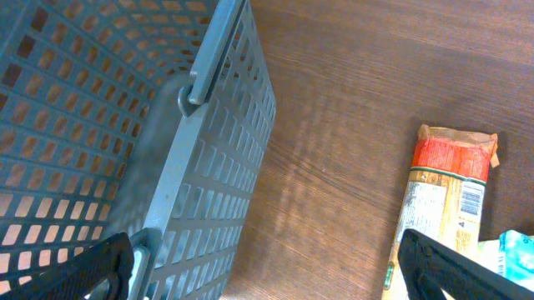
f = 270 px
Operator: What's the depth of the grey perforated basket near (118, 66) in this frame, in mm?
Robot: Approx. 407mm
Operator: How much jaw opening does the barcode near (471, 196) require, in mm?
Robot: Approx. 25mm
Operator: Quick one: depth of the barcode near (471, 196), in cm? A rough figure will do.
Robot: Approx. 33cm
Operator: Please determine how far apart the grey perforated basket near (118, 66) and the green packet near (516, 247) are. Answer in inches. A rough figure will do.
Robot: Approx. 23in
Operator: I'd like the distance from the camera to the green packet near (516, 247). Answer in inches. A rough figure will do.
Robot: Approx. 12in
